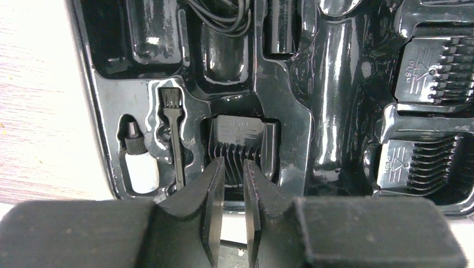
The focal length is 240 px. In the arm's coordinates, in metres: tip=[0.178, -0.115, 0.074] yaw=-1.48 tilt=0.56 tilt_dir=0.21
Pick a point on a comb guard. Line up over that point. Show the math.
Comb guard: at (240, 140)
Going straight down, the gripper lands at: (233, 156)
Gap right in the picture ≈ 0.005 m
Gap up in the picture ≈ 0.011 m
Picture right, in the arm's axes = (cos(yaw), sin(yaw)) = (cos(-1.48), sin(-1.48)) = (0.091, -0.996)
Picture up, in the arm's axes = (-sin(yaw), cos(yaw)) = (0.996, 0.091)
Move = gap right × picture right + gap up × picture up = 0.005 × (0.091, -0.996) + 0.011 × (0.996, 0.091) = (0.011, -0.004) m
Goal = tip + move = (0.178, -0.115) + (0.011, -0.004) = (0.189, -0.119) m
Length of the move = √(0.011² + (-0.004)²) = 0.012 m
Already lined up (within 0.02 m)? 0.012 < 0.02, so yes
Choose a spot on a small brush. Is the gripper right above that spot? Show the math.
Small brush: at (174, 134)
Going straight down, the gripper lands at: (233, 156)
Gap right in the picture ≈ -0.039 m
Gap up in the picture ≈ 0.014 m
Picture right, in the arm's axes = (cos(yaw), sin(yaw)) = (cos(-1.48), sin(-1.48)) = (0.091, -0.996)
Picture up, in the arm's axes = (-sin(yaw), cos(yaw)) = (0.996, 0.091)
Move = gap right × picture right + gap up × picture up = -0.039 × (0.091, -0.996) + 0.014 × (0.996, 0.091) = (0.010, 0.040) m
Goal = tip + move = (0.178, -0.115) + (0.010, 0.040) = (0.188, -0.075) m
Length of the move = √(0.010² + 0.040²) = 0.041 m
Lined up (within 0.02 m)? 0.041 ≥ 0.02, so no
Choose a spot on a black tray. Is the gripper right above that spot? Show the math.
Black tray: at (330, 90)
Going straight down, the gripper lands at: (233, 156)
Gap right in the picture ≈ 0.065 m
Gap up in the picture ≈ 0.042 m
Picture right, in the arm's axes = (cos(yaw), sin(yaw)) = (cos(-1.48), sin(-1.48)) = (0.091, -0.996)
Picture up, in the arm's axes = (-sin(yaw), cos(yaw)) = (0.996, 0.091)
Move = gap right × picture right + gap up × picture up = 0.065 × (0.091, -0.996) + 0.042 × (0.996, 0.091) = (0.048, -0.061) m
Goal = tip + move = (0.178, -0.115) + (0.048, -0.061) = (0.226, -0.176) m
Length of the move = √(0.048² + (-0.061)²) = 0.078 m
Lined up (within 0.02 m)? 0.078 ≥ 0.02, so no
